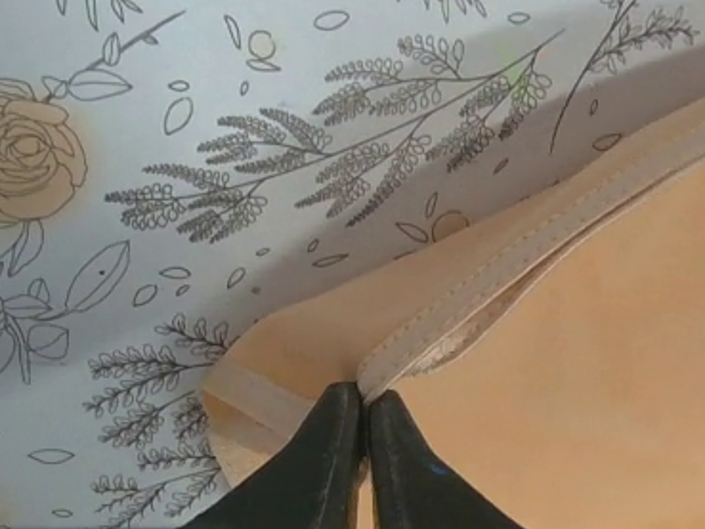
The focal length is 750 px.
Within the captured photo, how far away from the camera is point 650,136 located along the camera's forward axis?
0.628 feet

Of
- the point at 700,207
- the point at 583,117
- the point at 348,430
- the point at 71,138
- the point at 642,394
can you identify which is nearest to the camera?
the point at 348,430

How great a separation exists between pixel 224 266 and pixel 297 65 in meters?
0.05

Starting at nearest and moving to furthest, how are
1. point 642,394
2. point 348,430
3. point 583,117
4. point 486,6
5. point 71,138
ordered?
1. point 348,430
2. point 71,138
3. point 486,6
4. point 583,117
5. point 642,394

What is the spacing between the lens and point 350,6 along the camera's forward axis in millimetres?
169

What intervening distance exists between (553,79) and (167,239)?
0.10 metres

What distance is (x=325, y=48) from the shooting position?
6.71 inches

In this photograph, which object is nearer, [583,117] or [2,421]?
[2,421]

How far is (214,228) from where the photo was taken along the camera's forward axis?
0.18m

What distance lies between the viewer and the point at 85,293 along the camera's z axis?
17.1 centimetres

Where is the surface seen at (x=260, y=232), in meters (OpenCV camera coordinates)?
(-0.022, -0.008, 0.180)

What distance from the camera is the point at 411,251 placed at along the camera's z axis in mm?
196

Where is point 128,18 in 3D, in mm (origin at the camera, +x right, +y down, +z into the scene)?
(-45, -49, 155)

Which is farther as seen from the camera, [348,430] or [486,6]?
[486,6]

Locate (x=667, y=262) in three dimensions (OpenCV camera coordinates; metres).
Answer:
(0.096, -0.001, 0.225)

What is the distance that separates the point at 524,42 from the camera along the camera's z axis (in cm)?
18.6

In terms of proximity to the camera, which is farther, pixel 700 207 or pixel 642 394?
pixel 642 394

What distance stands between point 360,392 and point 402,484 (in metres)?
0.05

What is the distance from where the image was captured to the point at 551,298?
8.41 inches

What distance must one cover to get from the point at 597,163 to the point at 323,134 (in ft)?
0.23

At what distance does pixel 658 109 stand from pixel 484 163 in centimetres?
5.5

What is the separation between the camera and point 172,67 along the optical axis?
0.16 m
